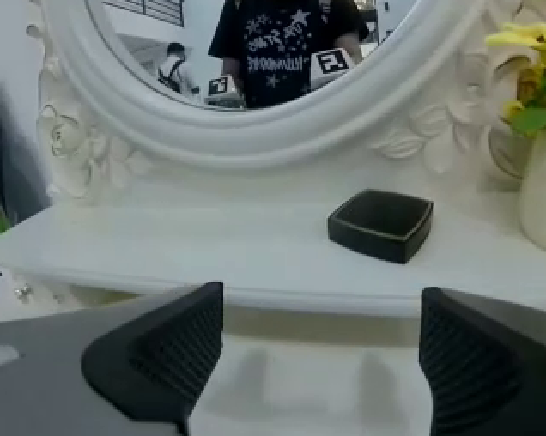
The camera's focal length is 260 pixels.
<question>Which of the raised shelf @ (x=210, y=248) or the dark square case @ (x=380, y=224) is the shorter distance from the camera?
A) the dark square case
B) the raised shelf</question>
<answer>A)</answer>
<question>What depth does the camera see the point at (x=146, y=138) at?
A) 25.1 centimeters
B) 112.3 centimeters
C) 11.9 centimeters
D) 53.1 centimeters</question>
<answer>A)</answer>
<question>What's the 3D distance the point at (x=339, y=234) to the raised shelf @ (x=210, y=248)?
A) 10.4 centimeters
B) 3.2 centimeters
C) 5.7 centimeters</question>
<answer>A)</answer>
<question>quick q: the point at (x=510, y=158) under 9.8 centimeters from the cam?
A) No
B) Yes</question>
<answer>A)</answer>
